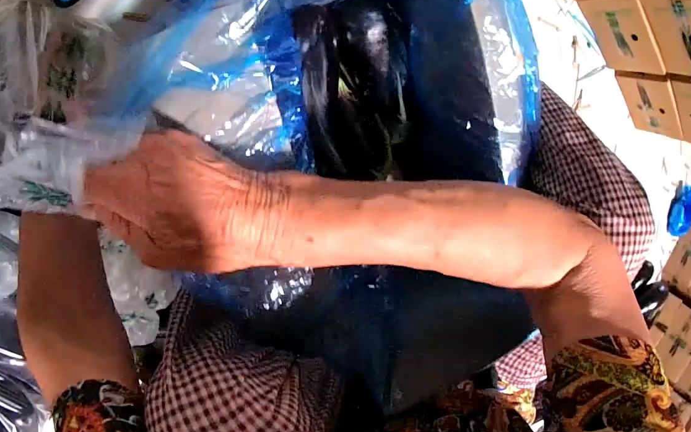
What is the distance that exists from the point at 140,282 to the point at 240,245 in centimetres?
18.1

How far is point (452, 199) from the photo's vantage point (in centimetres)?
21.2

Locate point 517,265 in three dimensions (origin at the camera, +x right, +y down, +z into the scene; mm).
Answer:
(104, 28, 211)

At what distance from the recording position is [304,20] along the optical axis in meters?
0.307

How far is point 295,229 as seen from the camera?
0.194 m

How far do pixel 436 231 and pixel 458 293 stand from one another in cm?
11.7

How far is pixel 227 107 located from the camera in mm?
236

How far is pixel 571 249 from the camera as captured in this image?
0.208 metres

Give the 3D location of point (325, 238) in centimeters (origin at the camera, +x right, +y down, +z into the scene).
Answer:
(-1.1, 1.2, 19.7)

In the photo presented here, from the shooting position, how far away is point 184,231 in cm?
17.6

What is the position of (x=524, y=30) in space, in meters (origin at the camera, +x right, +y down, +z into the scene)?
(0.173, -0.173, 0.299)

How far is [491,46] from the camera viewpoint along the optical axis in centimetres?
26.9

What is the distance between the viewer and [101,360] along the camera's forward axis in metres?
0.215

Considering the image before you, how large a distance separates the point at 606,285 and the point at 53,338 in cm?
37.1

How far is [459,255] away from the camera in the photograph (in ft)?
0.685
